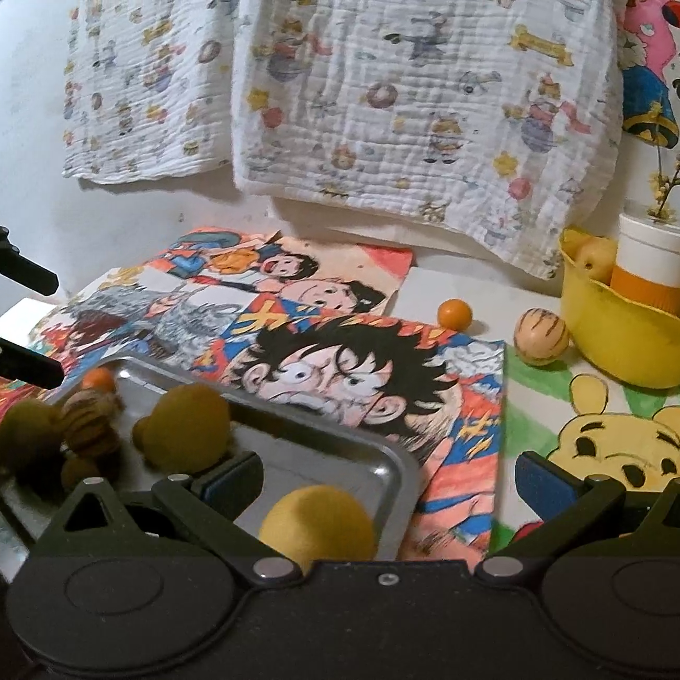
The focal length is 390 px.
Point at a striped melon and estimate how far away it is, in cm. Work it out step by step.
Position in the image: (541, 335)
Edges: (529, 309), (550, 362)
Size in the image = √((550 − 529)² + (362 − 309)²) = 57 px
Actual size ≈ 5.2 cm
Depth = focal length × actual size ÷ size in the image = 390 × 5.2 ÷ 57 = 35.6 cm
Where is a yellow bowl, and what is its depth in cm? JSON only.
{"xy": [641, 340], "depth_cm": 28.6}
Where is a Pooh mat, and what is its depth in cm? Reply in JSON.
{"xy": [625, 445], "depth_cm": 27.7}
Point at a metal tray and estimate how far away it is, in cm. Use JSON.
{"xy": [331, 427], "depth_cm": 26.2}
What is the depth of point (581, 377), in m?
0.347
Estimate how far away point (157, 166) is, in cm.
50.6
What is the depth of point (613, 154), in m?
0.339
